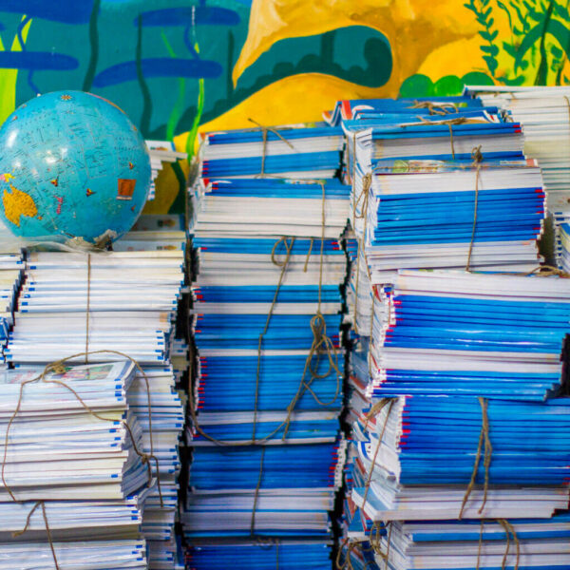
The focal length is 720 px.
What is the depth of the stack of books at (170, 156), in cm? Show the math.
Edges: (152, 140), (152, 200)
True size: about 33.7 cm
Apparent size = 200 - 140 = 60 px
Depth = focal length * true size / apparent size = 720 * 33.7 / 60 = 404.4 cm
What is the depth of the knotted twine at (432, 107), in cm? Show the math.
Edges: (411, 106), (458, 109)
True size: about 24.3 cm
Apparent size = sqrt((458 - 411)^2 + (109 - 106)^2) = 47 px
Depth = focal length * true size / apparent size = 720 * 24.3 / 47 = 372.3 cm
